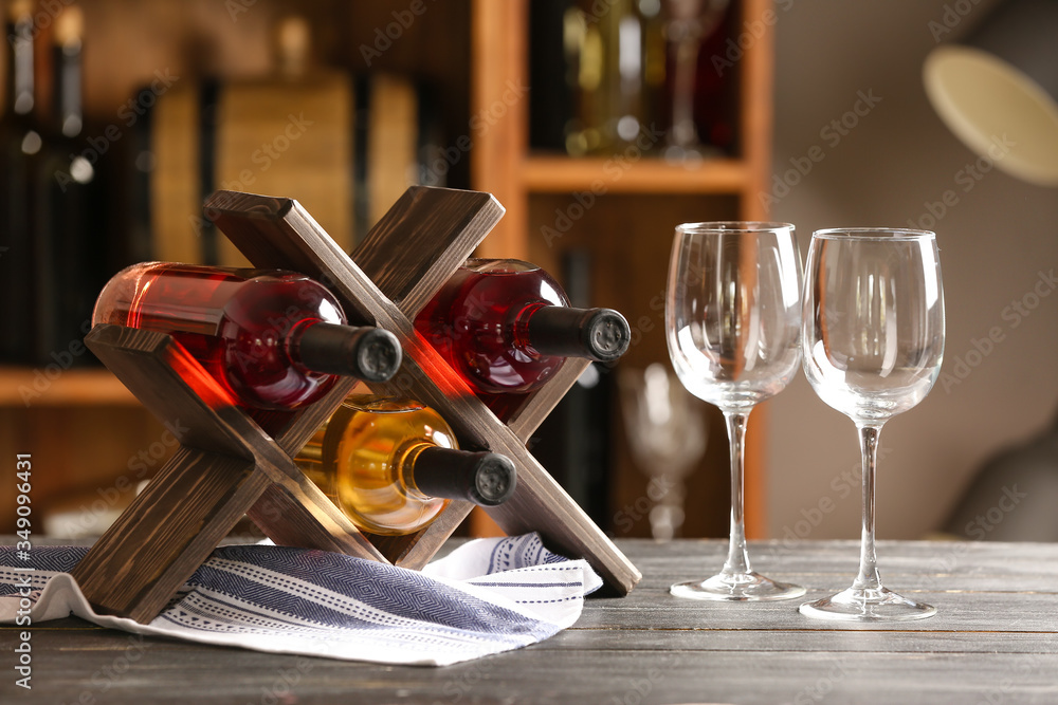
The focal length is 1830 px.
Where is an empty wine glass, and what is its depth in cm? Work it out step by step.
Location: (871, 368)
Edges: (864, 618), (874, 228)
Apparent size = √((874 - 864)² + (618 - 228)²) = 390 px
True size ≈ 21.9 cm
Depth = focal length × true size / apparent size = 1830 × 21.9 / 390 = 102.8 cm
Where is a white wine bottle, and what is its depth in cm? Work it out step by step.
Location: (398, 466)
Edges: (303, 449), (514, 485)
Apparent size = √((514 - 303)² + (485 - 449)²) = 214 px
True size ≈ 12.3 cm
Depth = focal length × true size / apparent size = 1830 × 12.3 / 214 = 105.2 cm
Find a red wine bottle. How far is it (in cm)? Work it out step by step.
Location: (251, 330)
Edges: (105, 288), (395, 370)
Apparent size = √((395 - 105)² + (370 - 288)²) = 301 px
True size ≈ 16.4 cm
Depth = focal length × true size / apparent size = 1830 × 16.4 / 301 = 99.7 cm
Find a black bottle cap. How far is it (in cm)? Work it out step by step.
Location: (466, 476)
Edges: (413, 468), (516, 482)
Apparent size = √((516 - 413)² + (482 - 468)²) = 104 px
True size ≈ 5.6 cm
Depth = focal length × true size / apparent size = 1830 × 5.6 / 104 = 98.5 cm
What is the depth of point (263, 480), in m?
1.009
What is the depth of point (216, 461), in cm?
102.5
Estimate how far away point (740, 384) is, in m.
1.087
